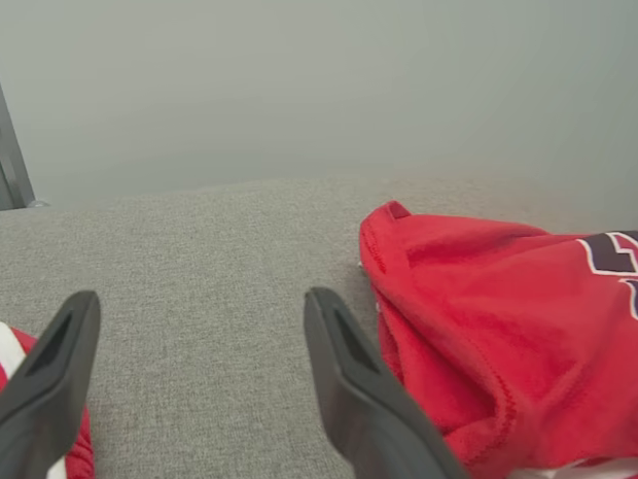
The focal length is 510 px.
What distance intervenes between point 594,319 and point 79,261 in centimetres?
27.7

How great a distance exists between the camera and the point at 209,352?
245 millimetres

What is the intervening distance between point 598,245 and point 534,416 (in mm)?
147

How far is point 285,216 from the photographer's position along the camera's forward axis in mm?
382

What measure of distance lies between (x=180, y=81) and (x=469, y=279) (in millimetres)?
519

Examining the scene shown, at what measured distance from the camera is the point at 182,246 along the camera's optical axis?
334mm

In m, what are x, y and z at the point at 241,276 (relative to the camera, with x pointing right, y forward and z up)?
(-0.047, 0.304, -0.022)

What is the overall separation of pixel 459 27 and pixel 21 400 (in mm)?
730

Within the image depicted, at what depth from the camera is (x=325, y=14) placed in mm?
654

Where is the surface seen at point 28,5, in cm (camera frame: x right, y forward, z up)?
(-34.6, 55.8, 28.6)

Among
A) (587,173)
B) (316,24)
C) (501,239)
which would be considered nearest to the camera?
(501,239)

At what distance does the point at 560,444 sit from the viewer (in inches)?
6.91

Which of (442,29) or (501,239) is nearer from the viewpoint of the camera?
(501,239)

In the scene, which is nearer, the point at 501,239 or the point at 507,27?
the point at 501,239

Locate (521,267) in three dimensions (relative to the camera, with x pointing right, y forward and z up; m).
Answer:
(0.092, 0.266, -0.014)

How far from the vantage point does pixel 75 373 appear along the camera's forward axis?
0.08 m

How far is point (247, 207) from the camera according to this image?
1.296 feet

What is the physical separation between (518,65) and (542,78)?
4.3 cm

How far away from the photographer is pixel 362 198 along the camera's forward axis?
1.371ft

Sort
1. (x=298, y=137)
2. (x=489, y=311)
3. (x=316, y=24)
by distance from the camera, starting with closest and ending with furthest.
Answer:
(x=489, y=311), (x=316, y=24), (x=298, y=137)

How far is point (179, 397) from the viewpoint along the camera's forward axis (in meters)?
0.22

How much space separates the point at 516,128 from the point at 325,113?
0.893ft

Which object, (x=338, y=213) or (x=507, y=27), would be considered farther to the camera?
(x=507, y=27)
